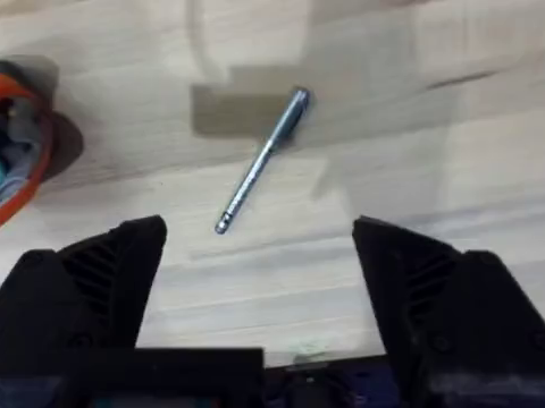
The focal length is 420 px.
How far is the silver-grey pen seen at [261, 161] from the point at [337, 33], in cm? Answer: roughly 10.8 cm
How far is the point at [194, 121] from the point at [223, 240], in cm? Answer: roughly 11.2 cm
How far is the point at [362, 101] from the point at [87, 163], in cm? Answer: roughly 22.4 cm
How far is the point at [7, 266] from the point at [299, 342], in cm? Answer: roughly 29.5 cm
Can you tell if the point at [194, 121] is more than 80 cm away from the camera? Write 1 for yes and 0 for no. Answer: 0
Is it more than 20 cm from the camera to the silver-grey pen seen at [261, 161]? Write 1 for yes and 0 for no. Answer: 1
farther from camera: the point at [7, 266] or the point at [337, 33]? Answer: the point at [7, 266]
